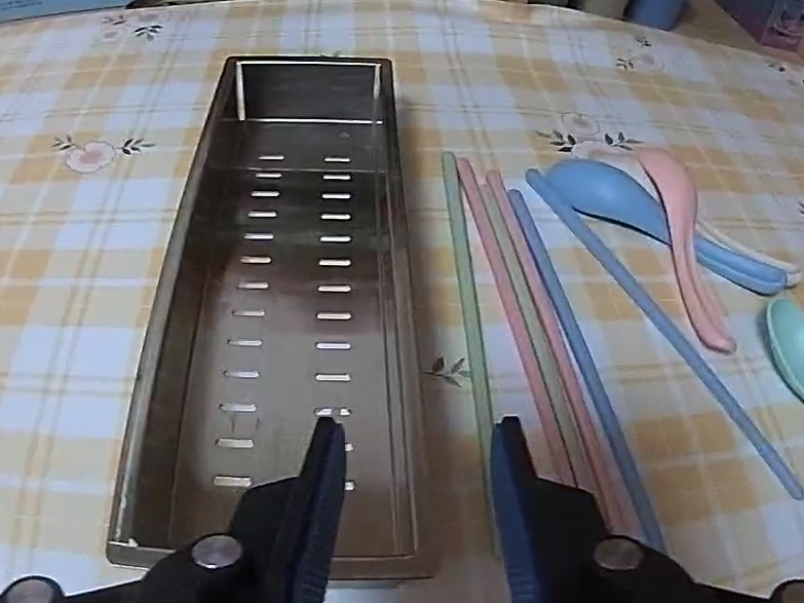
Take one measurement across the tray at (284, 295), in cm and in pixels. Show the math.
Actual span ≈ 9.5 cm
Edges: (151, 316), (411, 319)
Apparent span = sqrt((411 - 151)^2 + (319 - 316)^2) = 260 px
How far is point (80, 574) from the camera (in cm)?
18.0
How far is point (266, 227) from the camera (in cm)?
30.6
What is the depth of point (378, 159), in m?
0.33
